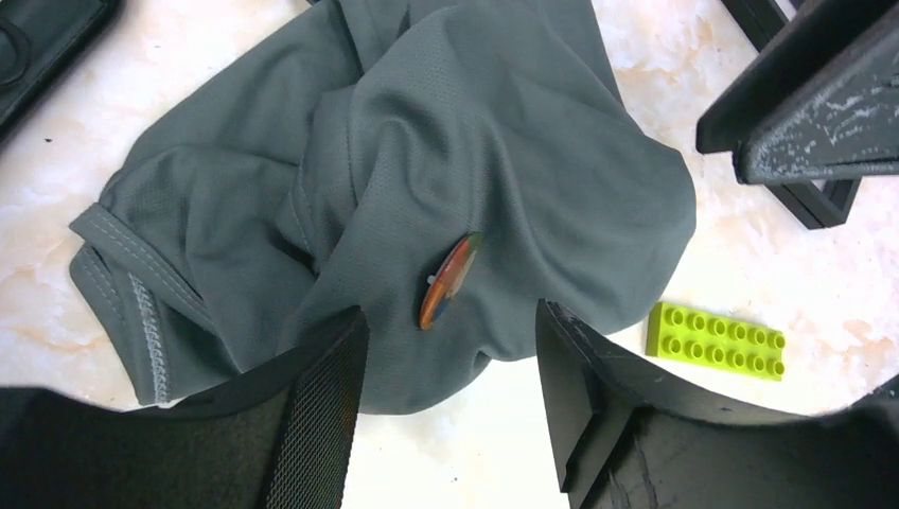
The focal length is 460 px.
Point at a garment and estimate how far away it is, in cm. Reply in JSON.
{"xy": [417, 122], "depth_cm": 14.7}
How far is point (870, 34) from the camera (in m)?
0.109
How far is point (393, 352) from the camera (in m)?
0.165
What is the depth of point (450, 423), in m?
0.222
